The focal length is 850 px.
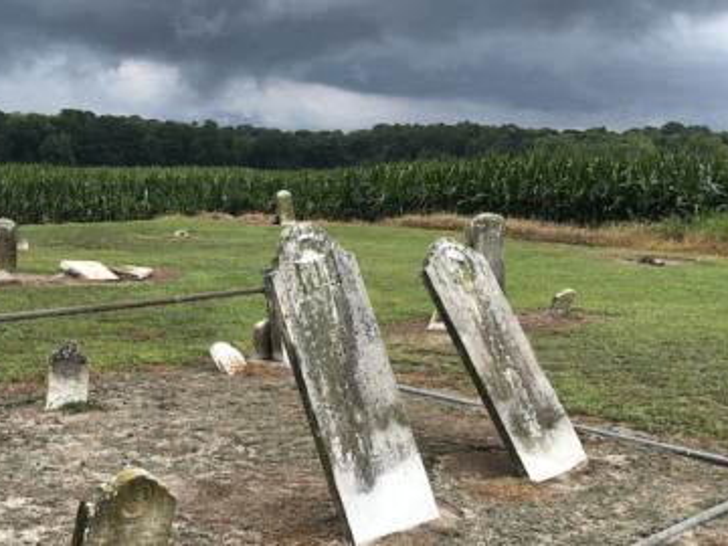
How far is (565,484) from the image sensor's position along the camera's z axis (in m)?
4.06

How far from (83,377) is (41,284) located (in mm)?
6515

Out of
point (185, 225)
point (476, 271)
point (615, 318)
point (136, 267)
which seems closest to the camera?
point (476, 271)

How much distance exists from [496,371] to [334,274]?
1.02m

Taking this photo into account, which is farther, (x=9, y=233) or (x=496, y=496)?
(x=9, y=233)

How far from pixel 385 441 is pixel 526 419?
93 cm

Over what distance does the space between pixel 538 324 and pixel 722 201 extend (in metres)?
13.5

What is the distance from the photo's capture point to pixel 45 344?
718 cm

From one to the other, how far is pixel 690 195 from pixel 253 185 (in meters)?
15.6

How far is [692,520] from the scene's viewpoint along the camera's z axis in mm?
3525

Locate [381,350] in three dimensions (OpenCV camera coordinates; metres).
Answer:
(0.07, 0.33, 3.61)

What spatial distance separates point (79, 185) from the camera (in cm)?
2540

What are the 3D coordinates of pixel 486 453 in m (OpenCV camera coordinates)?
(0.63, 0.95, 4.49)

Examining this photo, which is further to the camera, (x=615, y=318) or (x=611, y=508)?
(x=615, y=318)

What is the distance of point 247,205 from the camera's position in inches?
1185

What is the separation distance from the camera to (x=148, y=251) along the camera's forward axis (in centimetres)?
1638

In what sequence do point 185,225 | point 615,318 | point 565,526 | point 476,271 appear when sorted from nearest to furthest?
point 565,526 < point 476,271 < point 615,318 < point 185,225

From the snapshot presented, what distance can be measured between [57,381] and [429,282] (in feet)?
8.00

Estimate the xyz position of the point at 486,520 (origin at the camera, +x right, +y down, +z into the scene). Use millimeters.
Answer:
(498, 1016, 3529)

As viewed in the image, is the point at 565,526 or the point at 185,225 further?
the point at 185,225

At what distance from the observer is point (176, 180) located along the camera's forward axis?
2882cm

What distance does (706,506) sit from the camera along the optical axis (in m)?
3.80

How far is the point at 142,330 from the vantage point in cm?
804
